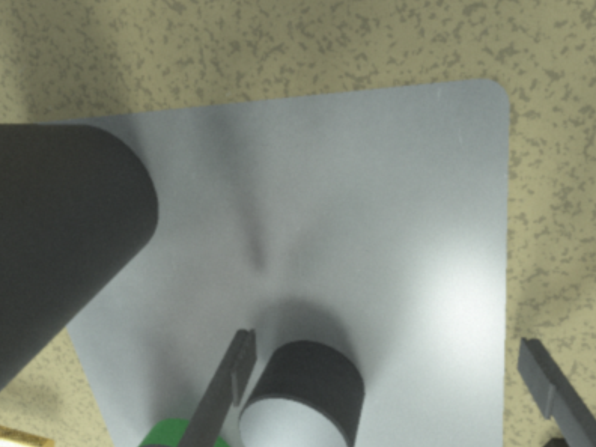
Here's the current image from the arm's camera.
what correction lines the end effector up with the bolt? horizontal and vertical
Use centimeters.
23.3 left, 11.8 down

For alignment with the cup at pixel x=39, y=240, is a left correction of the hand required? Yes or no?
yes

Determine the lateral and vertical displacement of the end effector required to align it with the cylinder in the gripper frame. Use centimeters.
3.0 left, 2.2 down

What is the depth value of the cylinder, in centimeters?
13.7

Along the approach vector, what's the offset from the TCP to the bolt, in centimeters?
5.3

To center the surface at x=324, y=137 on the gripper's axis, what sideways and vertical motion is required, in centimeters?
2.4 left, 7.8 up

